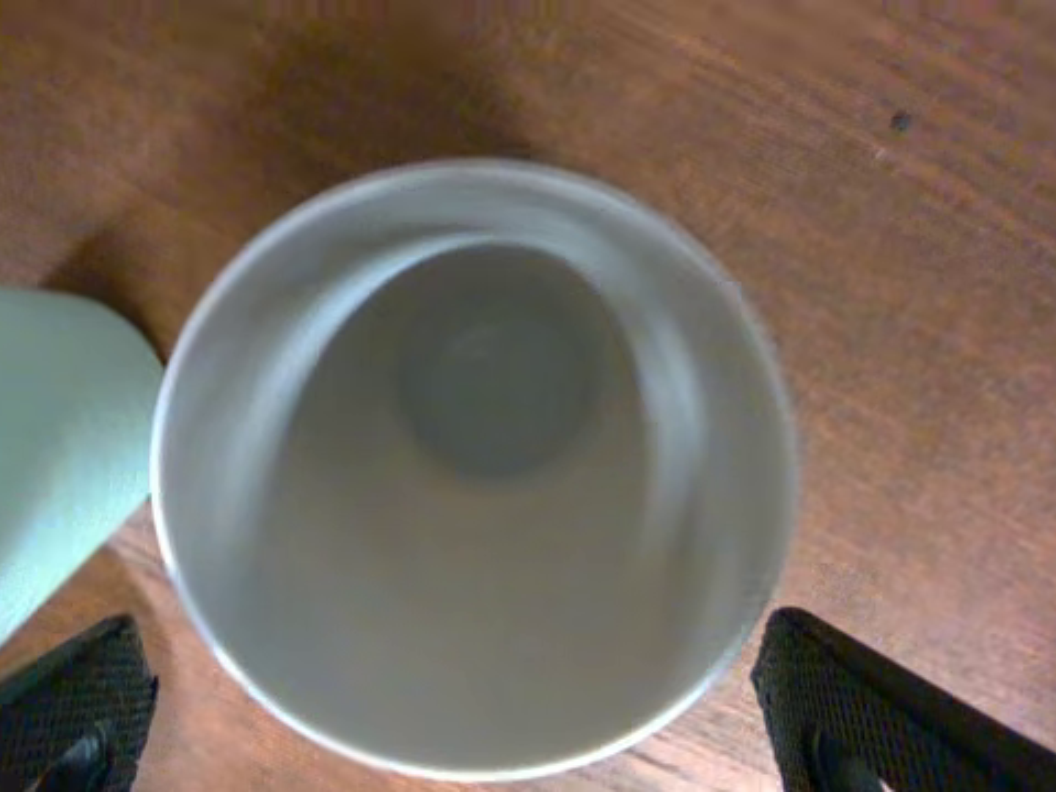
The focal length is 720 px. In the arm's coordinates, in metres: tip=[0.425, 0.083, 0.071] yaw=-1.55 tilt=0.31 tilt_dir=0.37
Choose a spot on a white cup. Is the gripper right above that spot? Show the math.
White cup: at (476, 454)
Going straight down, the gripper lands at: (489, 504)
Offset right in the image ≈ -0.004 m
Offset up in the image ≈ 0.009 m
Image right, in the arm's axes = (cos(yaw), sin(yaw)) = (cos(-1.55), sin(-1.55)) = (0.021, -1.000)
Image up, in the arm's axes = (-sin(yaw), cos(yaw)) = (1.000, 0.021)
Move = offset right × image right + offset up × image up = -0.004 × (0.021, -1.000) + 0.009 × (1.000, 0.021) = (0.009, 0.004) m
Goal = tip + move = (0.425, 0.083) + (0.009, 0.004) = (0.434, 0.087) m
Length of the move = √(0.009² + 0.004²) = 0.010 m
Lined up (within 0.02 m)? 0.010 < 0.02, so yes
